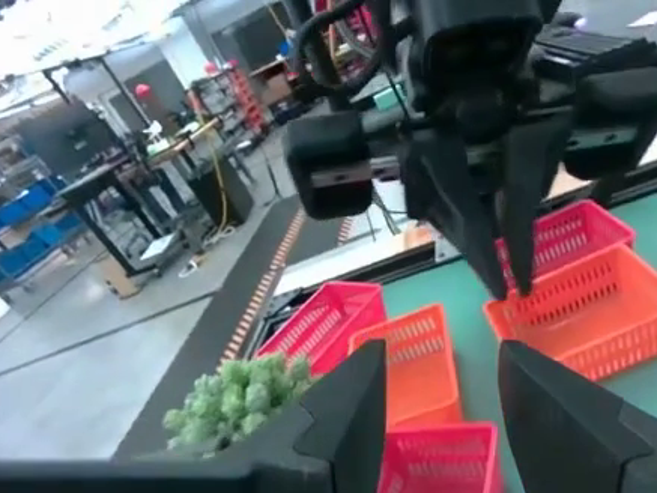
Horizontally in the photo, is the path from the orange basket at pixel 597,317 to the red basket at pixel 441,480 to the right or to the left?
Left
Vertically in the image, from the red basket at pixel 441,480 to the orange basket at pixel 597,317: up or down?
Up
